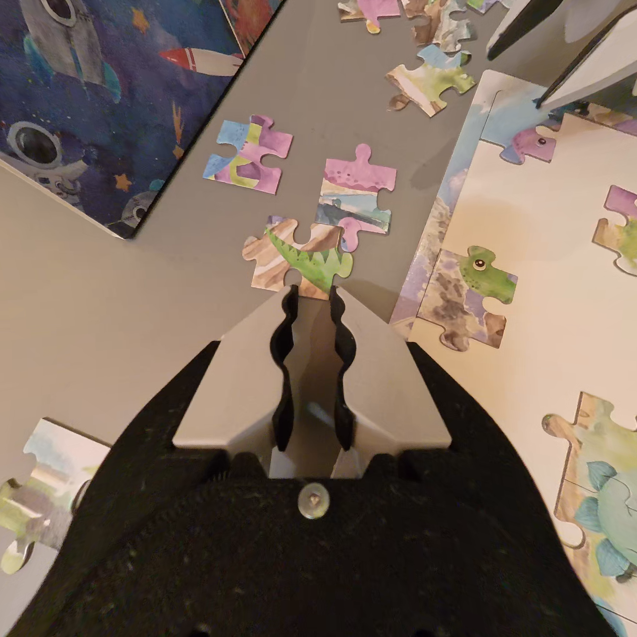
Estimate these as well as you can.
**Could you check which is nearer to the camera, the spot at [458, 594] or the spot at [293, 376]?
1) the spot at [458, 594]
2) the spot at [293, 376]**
1

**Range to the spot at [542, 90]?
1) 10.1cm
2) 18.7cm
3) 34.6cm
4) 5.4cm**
2

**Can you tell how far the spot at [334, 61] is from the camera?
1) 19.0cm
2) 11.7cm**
1

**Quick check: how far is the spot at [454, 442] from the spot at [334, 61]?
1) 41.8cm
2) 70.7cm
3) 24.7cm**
3

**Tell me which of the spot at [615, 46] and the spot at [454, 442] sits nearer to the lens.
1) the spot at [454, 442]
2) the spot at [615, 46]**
1

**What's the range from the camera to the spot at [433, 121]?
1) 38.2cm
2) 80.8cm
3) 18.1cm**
3

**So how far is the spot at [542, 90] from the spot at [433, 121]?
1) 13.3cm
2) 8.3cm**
2

